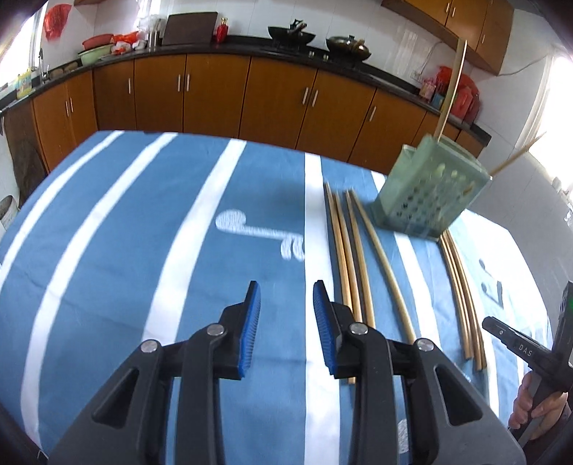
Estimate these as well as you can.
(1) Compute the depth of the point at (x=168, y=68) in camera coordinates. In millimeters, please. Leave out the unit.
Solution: 887
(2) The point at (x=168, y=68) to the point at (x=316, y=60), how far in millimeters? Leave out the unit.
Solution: 846
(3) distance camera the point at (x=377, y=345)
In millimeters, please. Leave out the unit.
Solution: 66
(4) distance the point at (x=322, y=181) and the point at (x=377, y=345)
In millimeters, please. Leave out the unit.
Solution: 283
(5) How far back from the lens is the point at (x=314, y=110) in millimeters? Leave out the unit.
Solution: 1174
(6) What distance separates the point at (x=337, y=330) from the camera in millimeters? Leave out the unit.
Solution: 77
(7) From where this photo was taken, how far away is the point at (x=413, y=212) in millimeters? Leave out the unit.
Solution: 260
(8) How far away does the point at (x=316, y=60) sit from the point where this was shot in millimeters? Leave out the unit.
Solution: 968
